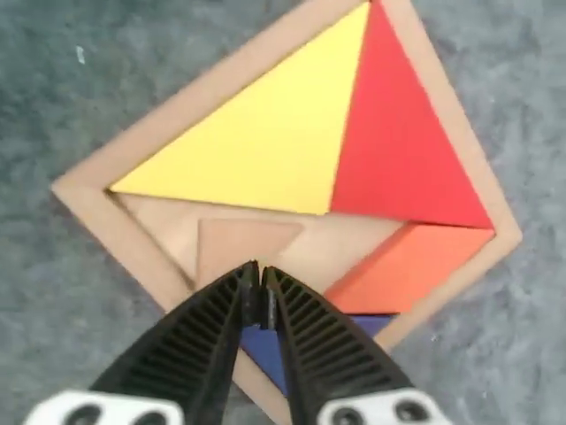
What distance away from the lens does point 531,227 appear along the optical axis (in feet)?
0.606

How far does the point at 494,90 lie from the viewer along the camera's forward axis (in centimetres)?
16.4

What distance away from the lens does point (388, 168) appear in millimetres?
145

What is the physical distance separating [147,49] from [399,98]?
0.085 m

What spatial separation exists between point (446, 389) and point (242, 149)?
153mm

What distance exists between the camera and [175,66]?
0.421 ft

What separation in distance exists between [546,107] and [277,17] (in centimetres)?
12.2

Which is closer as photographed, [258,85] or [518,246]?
[258,85]

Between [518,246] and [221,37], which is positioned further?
[518,246]

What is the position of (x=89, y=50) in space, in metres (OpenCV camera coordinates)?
(-0.057, -0.048, 0.121)

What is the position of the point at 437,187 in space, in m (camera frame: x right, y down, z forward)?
(0.060, -0.009, 0.153)

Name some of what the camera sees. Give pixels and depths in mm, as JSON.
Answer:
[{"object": "yellow triangle", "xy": [266, 142], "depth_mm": 131}, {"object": "red triangle", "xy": [389, 150], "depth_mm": 144}, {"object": "square wooden tray", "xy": [89, 199], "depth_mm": 123}]

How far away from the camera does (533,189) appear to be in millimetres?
180

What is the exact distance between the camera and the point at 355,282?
0.502 feet

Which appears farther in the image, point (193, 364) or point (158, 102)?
point (158, 102)

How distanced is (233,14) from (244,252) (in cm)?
7.9

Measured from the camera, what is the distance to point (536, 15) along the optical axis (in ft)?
0.520

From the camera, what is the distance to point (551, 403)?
0.715ft
